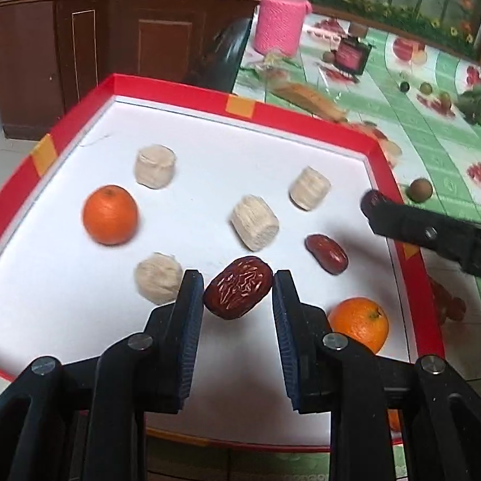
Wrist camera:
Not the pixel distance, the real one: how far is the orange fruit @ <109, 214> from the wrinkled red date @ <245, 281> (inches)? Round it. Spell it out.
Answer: Three inches.
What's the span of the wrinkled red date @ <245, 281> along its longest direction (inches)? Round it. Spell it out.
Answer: One inch.
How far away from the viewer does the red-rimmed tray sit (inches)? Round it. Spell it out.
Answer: Six inches.
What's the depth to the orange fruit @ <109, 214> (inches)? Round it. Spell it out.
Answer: Six inches.
